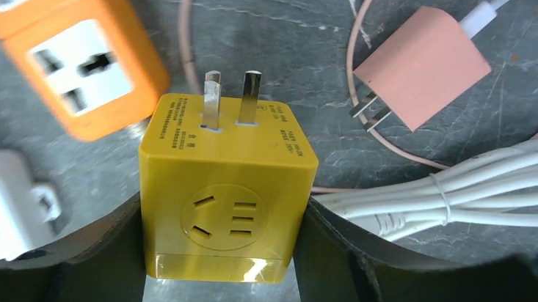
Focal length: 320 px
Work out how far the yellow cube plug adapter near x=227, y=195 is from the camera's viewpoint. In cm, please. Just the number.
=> 11
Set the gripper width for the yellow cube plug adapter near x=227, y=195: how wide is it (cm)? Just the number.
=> 6
